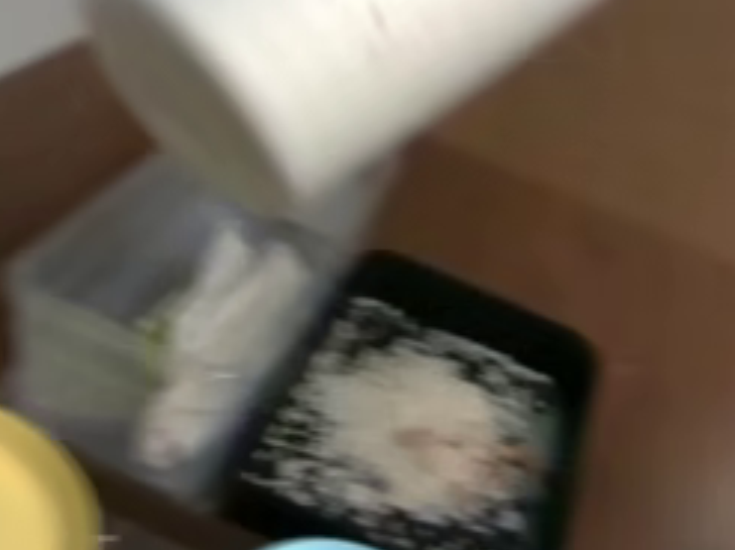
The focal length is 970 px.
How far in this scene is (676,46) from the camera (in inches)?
35.79

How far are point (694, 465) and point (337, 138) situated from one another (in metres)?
0.601

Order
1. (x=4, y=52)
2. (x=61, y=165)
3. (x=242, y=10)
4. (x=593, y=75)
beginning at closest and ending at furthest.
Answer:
(x=242, y=10) < (x=61, y=165) < (x=4, y=52) < (x=593, y=75)

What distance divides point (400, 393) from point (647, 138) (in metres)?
0.457

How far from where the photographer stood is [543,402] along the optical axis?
0.694m

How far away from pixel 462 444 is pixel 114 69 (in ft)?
1.562

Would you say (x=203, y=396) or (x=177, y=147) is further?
(x=203, y=396)

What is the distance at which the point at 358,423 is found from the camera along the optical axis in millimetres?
617

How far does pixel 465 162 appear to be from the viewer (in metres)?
1.006

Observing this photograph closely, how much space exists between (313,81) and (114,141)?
0.696 metres

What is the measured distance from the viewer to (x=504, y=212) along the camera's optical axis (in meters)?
0.934

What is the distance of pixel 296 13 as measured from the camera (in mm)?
159

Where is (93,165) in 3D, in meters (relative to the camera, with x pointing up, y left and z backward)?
(0.090, 0.224, -0.780)

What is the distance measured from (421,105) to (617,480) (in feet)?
1.750

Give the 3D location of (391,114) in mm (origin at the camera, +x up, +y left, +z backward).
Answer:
(29, -4, -175)

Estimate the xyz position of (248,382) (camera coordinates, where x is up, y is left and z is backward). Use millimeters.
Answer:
(-62, 70, -568)

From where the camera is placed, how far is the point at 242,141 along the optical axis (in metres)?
0.173

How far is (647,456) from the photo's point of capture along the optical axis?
68.9 centimetres

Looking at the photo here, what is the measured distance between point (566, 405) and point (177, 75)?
22.14 inches

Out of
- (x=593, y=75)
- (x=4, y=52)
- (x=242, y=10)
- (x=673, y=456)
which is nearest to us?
(x=242, y=10)

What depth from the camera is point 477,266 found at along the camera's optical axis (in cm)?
83.7

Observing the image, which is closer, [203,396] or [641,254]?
[203,396]
